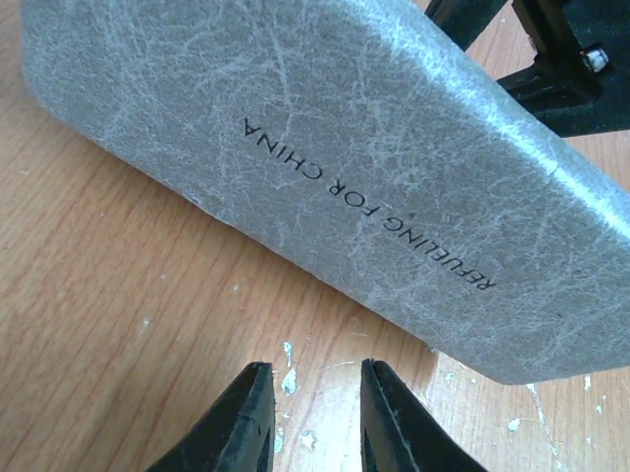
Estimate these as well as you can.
* **camera-to-surface at (82, 65) distance:** 90 millimetres.
* **measured distance the surface at (387, 15) to the surface at (571, 61):** 75 millimetres.
* **depth reading for the surface at (522, 416):** 165 millimetres.
* **the surface at (224, 250) depth from viewpoint:** 128 millimetres.
